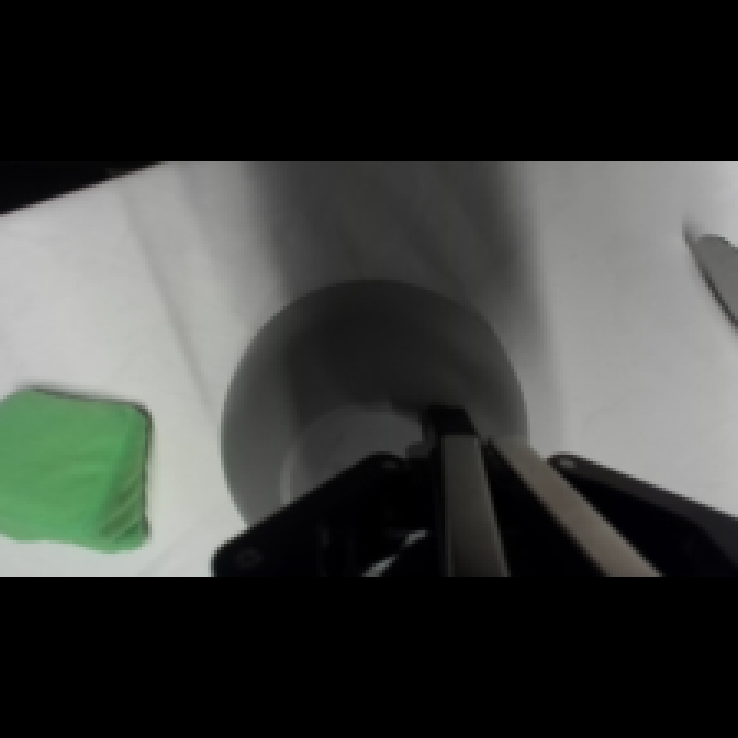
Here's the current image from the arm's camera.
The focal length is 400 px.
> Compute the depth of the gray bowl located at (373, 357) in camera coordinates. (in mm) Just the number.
174
